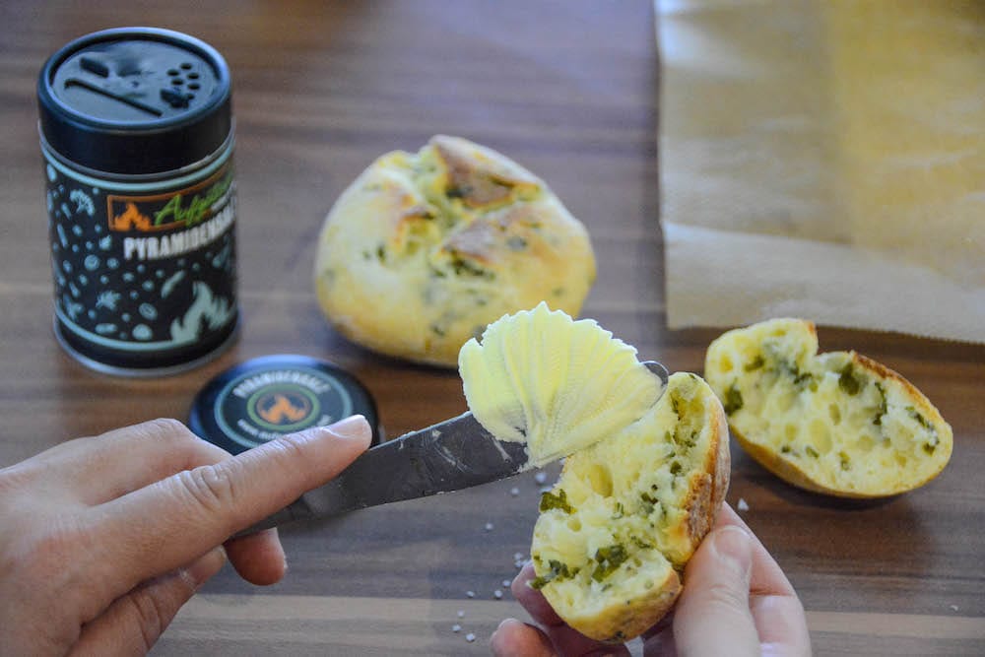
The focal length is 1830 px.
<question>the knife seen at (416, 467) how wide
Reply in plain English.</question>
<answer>About 1.8 centimetres, judging by the image.</answer>
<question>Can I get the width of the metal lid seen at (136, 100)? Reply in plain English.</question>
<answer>It measures about 5.9 centimetres.</answer>
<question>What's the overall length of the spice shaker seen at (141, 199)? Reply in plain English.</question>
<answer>I'd say 11.0 centimetres.</answer>
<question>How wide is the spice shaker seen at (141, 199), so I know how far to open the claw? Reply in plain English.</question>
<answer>It's about 5.9 centimetres across.</answer>
